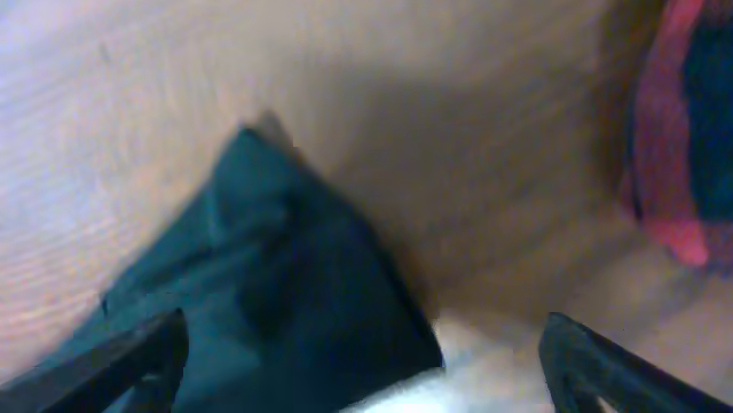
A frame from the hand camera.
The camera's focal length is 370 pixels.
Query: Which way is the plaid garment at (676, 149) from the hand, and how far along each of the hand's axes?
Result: right by 8.1 centimetres, then up by 4.4 centimetres, then forward by 2.1 centimetres
